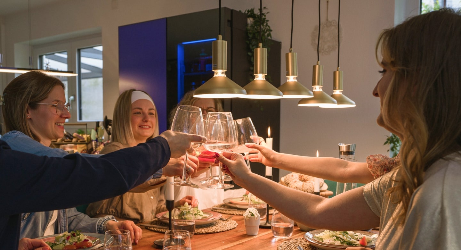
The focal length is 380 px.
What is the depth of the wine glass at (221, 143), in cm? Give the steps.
Endpoints: (220, 112), (220, 188)
Physical span ~ 27.4 cm
Apparent span = 188 - 112 = 76 px
Distance from the camera = focal length * physical span / apparent span = 380 * 27.4 / 76 = 137.0 cm
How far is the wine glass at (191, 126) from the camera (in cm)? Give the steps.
Endpoints: (187, 105), (187, 186)
Physical span ~ 27.4 cm
Apparent span = 186 - 105 = 81 px
Distance from the camera = focal length * physical span / apparent span = 380 * 27.4 / 81 = 128.5 cm
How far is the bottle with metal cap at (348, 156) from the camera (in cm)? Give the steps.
Endpoints: (348, 144), (346, 191)
Physical span ~ 26.1 cm
Apparent span = sqrt((348 - 346)**2 + (191 - 144)**2) = 47 px
Distance from the camera = focal length * physical span / apparent span = 380 * 26.1 / 47 = 211.0 cm
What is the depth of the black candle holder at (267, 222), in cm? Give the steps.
Endpoints: (266, 175), (265, 228)
Physical span ~ 26.4 cm
Apparent span = sqrt((266 - 265)**2 + (228 - 175)**2) = 53 px
Distance from the camera = focal length * physical span / apparent span = 380 * 26.4 / 53 = 189.3 cm
